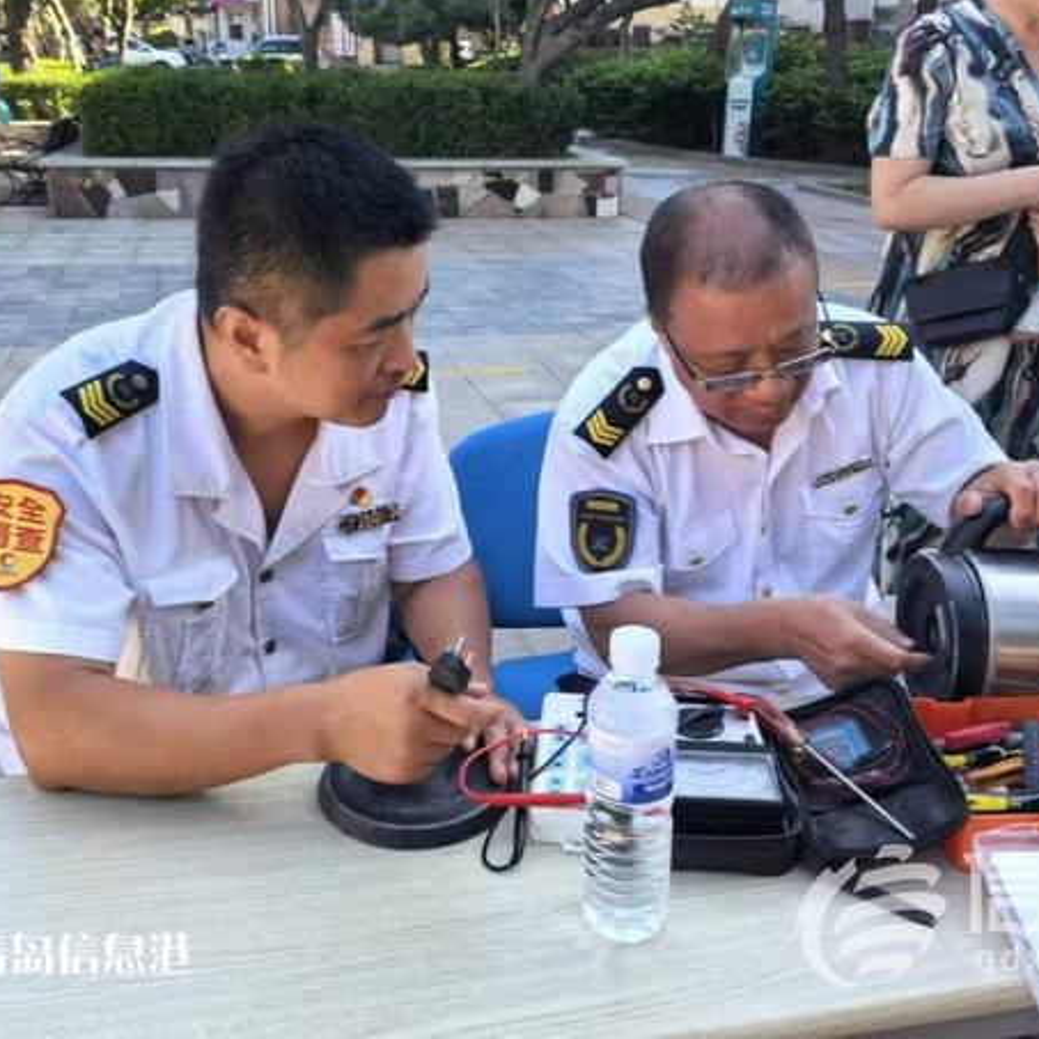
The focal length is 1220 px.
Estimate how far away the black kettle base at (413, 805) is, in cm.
124.7
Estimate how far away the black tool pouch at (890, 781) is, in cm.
124.1
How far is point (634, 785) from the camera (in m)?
1.08
